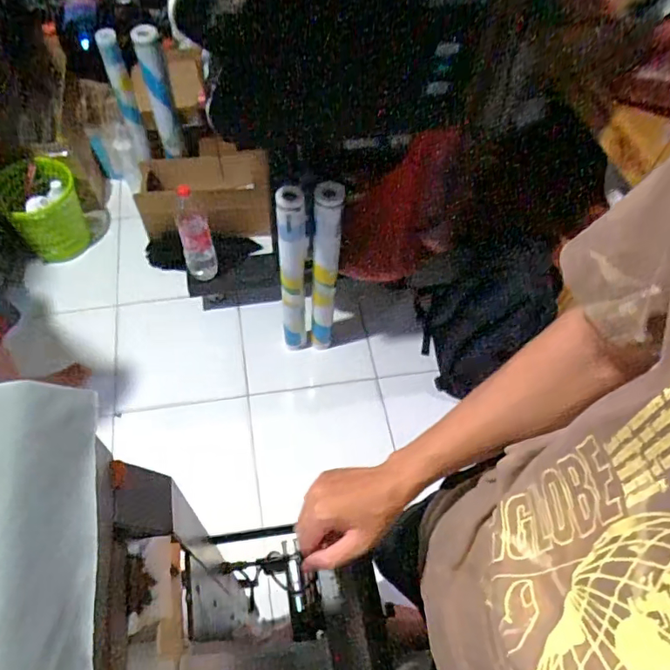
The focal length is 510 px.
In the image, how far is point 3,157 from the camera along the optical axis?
145.4 centimetres

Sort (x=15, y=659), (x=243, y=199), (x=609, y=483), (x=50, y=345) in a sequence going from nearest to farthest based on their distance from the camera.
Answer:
(x=15, y=659) < (x=609, y=483) < (x=50, y=345) < (x=243, y=199)

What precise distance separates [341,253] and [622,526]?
40.13 inches

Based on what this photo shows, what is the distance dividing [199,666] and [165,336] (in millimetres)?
1048

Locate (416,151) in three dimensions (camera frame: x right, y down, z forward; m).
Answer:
(0.162, -0.370, 1.086)

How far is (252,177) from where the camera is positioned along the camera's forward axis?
1.760m

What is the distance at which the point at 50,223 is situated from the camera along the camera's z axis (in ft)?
5.089

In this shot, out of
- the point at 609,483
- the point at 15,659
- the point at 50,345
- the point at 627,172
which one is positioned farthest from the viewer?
the point at 50,345

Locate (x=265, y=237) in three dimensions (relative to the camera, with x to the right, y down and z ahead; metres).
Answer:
(-0.245, -0.331, 1.782)

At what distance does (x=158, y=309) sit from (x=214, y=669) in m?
1.137

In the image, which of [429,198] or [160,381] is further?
[160,381]

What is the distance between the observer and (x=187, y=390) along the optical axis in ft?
4.895

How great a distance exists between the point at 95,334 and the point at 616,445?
1.540 m

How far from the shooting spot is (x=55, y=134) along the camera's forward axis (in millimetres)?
1578

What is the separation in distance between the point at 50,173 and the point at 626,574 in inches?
68.54

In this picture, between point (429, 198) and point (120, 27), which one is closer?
point (429, 198)

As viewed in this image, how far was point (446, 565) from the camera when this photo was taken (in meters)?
0.519

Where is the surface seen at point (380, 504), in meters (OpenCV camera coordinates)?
(0.044, 0.168, 0.491)

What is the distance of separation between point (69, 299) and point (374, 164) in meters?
1.038

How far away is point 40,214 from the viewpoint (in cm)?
150.3

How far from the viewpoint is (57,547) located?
0.832ft

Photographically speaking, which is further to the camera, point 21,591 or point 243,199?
point 243,199

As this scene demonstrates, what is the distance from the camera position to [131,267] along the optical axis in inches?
66.59
